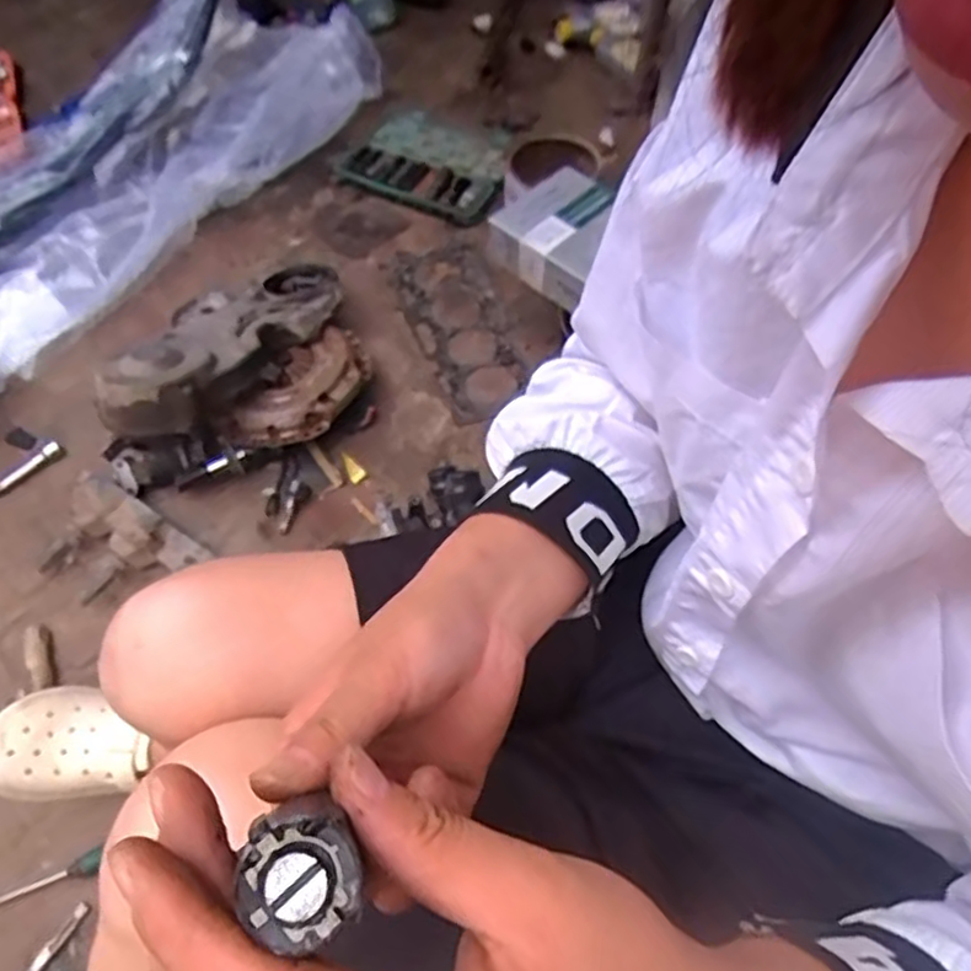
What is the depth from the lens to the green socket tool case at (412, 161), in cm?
135.0
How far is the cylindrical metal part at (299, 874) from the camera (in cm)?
16.0
